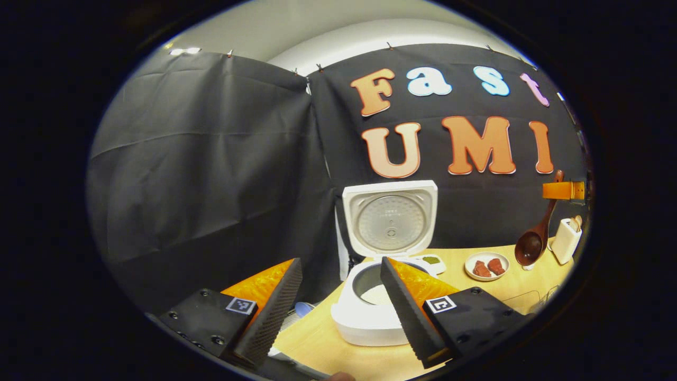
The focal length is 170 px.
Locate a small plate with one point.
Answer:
(486,265)

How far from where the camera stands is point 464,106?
533 mm

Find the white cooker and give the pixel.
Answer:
(370, 312)

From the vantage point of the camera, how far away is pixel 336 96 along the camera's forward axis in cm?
98.9

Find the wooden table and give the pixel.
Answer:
(327, 343)

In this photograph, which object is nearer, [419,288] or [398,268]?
[419,288]

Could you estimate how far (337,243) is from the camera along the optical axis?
4.022ft

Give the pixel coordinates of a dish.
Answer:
(431, 260)

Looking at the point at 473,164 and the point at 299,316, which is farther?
the point at 299,316

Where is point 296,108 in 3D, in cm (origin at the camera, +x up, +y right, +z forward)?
(62.9, -27.3, 96.3)

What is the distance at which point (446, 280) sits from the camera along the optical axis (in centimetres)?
41.9

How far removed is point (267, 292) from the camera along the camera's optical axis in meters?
0.08

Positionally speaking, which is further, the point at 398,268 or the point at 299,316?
the point at 299,316

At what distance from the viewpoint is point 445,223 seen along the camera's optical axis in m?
0.72

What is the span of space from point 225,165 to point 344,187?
74.7 cm

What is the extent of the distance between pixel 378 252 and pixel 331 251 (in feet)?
2.48

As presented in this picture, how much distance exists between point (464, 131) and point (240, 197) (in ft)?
3.35

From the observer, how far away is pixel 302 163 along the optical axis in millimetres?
957

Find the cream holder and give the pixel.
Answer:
(566, 241)

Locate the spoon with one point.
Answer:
(534, 238)

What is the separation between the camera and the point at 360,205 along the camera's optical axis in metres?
0.43

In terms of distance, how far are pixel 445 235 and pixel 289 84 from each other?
4.673 ft

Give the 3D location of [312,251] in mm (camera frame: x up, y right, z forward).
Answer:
(-420, -160, 987)
